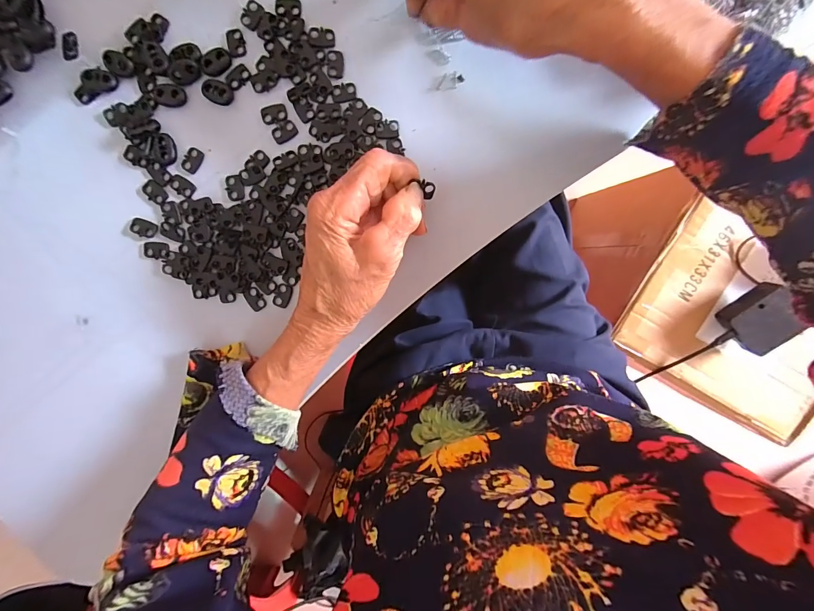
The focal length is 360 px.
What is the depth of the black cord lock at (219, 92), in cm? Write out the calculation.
Opposite edges: (201, 84), (233, 100)
Actual size ≈ 2.6 cm
Apparent size = √((233 - 201)² + (100 - 84)²) = 36 px
Distance = focal length · actual size / apparent size = 360 · 2.6 / 36 = 26.0 cm
